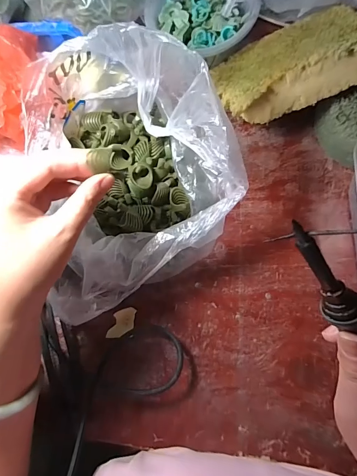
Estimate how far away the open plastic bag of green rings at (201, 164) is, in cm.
29.4
